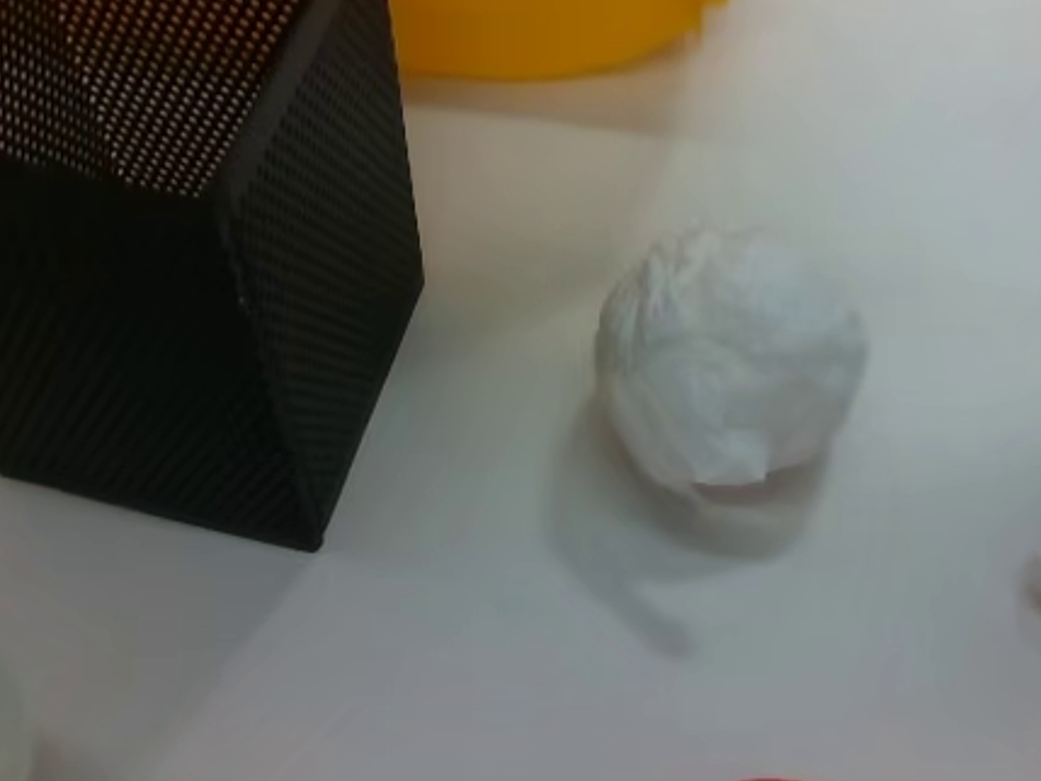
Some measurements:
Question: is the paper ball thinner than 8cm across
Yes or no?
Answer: Yes

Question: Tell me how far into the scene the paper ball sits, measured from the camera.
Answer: Roughly 27.2cm

